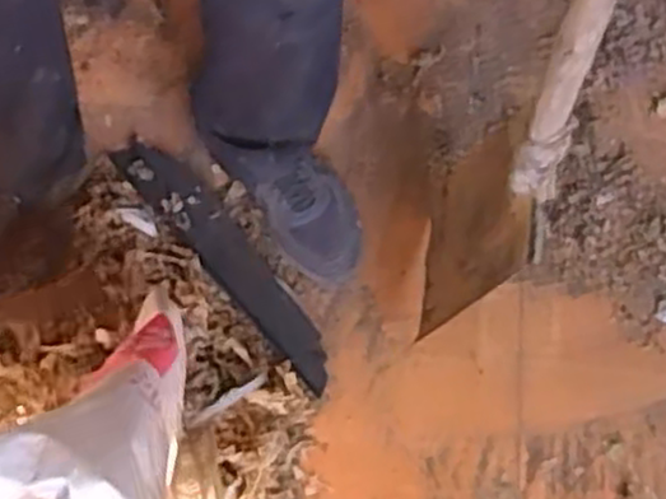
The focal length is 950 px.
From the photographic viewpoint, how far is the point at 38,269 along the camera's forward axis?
1137 millimetres

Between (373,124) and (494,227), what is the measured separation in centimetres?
26.0

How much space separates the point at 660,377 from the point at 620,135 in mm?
307

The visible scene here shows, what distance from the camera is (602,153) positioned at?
1178 mm

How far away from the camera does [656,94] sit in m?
1.200

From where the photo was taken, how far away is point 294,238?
1090 millimetres

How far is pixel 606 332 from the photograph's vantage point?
1109 millimetres

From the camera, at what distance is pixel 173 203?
1144 mm

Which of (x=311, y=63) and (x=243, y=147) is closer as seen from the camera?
(x=311, y=63)

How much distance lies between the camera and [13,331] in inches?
41.52

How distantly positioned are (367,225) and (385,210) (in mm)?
29

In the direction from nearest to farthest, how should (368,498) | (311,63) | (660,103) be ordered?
(311,63) < (368,498) < (660,103)

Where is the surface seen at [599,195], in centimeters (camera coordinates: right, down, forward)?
(32.6, -6.6, 115.2)

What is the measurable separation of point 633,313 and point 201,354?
1.659 feet

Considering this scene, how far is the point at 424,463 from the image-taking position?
105.7 cm

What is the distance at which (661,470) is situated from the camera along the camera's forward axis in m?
1.058

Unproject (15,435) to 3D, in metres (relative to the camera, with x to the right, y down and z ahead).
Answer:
(-0.182, 0.107, 0.551)

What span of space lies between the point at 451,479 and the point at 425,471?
0.029m

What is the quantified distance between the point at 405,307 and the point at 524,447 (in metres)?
0.209

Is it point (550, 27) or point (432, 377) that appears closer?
point (432, 377)

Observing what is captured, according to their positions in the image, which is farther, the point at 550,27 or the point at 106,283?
the point at 550,27

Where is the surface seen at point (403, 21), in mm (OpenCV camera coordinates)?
(92, -300, 1244)

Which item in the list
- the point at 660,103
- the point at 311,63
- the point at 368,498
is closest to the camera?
the point at 311,63
